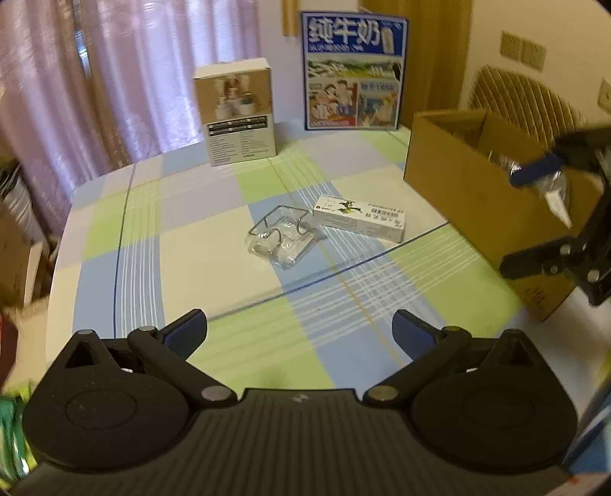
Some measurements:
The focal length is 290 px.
In camera coordinates, pixel (229, 191) has a depth of 46.7 cm.
The camera's distance to pixel (285, 14) comes out to 78.7 cm.
In this image, the depth of pixel (392, 191) is roughly 45.8 cm.
